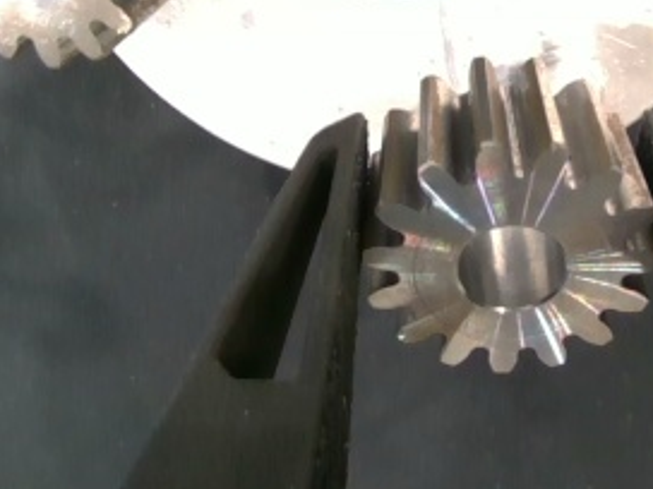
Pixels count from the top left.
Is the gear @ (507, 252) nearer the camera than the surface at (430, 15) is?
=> Yes
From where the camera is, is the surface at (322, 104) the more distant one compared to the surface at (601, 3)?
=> Yes
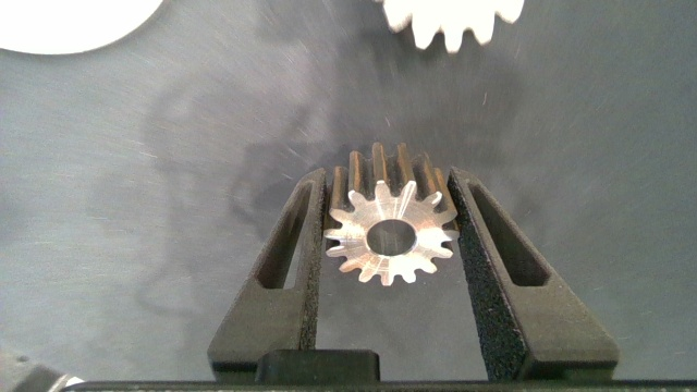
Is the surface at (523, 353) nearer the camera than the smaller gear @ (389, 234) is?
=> Yes
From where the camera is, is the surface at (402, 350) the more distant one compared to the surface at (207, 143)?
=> Yes
